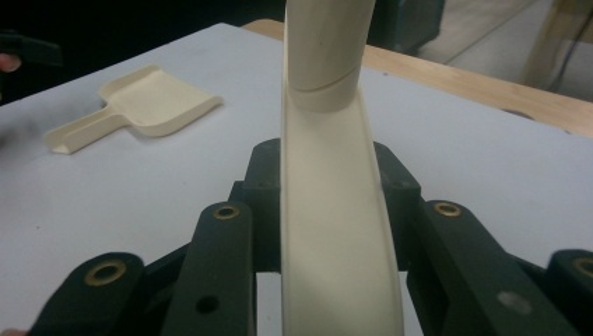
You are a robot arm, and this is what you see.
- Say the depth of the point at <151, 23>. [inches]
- 32.0 inches
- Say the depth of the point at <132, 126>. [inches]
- 14.7 inches
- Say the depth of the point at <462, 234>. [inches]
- 2.5 inches
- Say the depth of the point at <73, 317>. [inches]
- 1.9 inches
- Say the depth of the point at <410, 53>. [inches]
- 69.8 inches
